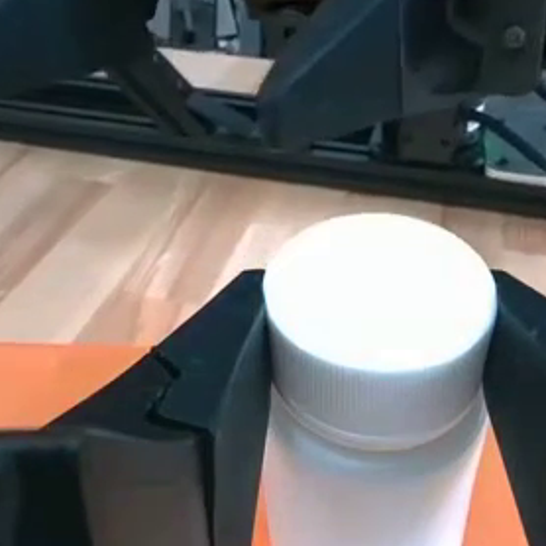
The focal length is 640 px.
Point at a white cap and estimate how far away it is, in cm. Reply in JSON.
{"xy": [380, 285], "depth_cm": 9.9}
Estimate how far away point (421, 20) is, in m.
0.13
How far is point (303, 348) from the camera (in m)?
0.09
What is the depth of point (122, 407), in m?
0.06
